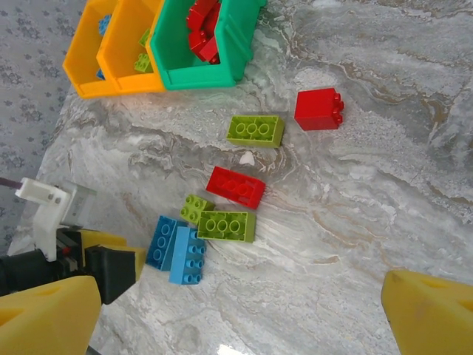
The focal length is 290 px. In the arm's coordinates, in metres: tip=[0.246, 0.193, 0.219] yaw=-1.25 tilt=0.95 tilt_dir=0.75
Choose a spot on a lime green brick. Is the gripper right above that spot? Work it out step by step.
Lime green brick: at (256, 131)
Spot straight below the gripper: (358, 290)
Error right in the image ≈ -0.078 m
Error up in the image ≈ 0.174 m
Image right, in the arm's axes = (cos(yaw), sin(yaw)) = (cos(-1.25), sin(-1.25)) = (0.315, -0.949)
Image up, in the arm's axes = (-sin(yaw), cos(yaw)) = (0.949, 0.315)
Move = error right · image right + error up · image up = -0.078 · (0.315, -0.949) + 0.174 · (0.949, 0.315) = (0.141, 0.129) m
Goal = tip + move = (0.246, 0.193) + (0.141, 0.129) = (0.387, 0.322) m
Distance to move = √(0.141² + 0.129²) = 0.191 m
Lined up (within 0.02 m)? 0.191 ≥ 0.02, so no
